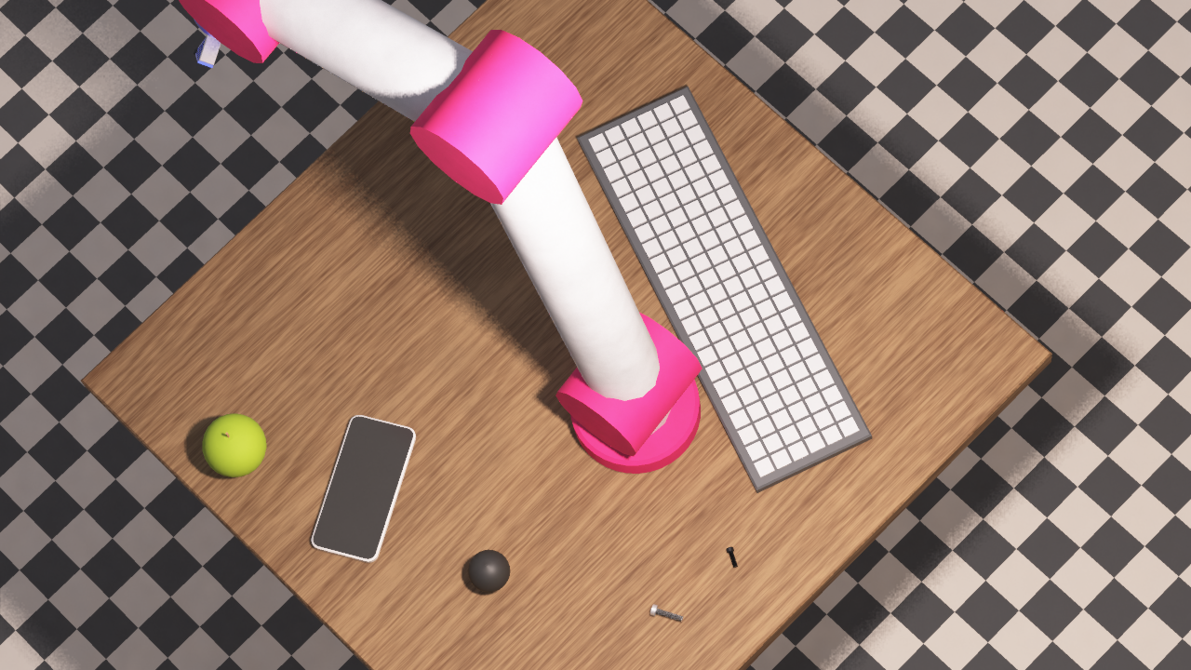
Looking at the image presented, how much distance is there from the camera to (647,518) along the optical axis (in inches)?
130.71

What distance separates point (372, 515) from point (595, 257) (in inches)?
19.79

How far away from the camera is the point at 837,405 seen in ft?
10.906

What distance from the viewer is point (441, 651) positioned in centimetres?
329.3

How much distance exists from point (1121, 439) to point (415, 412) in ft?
3.605

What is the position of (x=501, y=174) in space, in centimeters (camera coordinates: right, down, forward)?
(-7.9, -13.4, 272.6)

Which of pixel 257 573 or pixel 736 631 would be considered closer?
pixel 736 631

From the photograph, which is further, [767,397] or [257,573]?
[257,573]

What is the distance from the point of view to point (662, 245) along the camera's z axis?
11.153 ft

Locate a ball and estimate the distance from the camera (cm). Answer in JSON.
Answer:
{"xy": [488, 570], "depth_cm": 327.3}

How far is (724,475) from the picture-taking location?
3.328 meters

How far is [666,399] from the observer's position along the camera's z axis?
3.236 metres

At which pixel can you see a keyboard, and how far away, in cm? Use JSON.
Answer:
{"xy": [724, 289], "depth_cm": 338.0}

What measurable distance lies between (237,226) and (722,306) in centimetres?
110.2

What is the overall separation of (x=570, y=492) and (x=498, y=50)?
2.361ft

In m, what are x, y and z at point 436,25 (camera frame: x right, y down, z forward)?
(-0.211, -0.412, 4.360)

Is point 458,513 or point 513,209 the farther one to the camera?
point 458,513

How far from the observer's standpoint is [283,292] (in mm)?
3438

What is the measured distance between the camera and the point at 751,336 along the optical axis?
3.357 meters
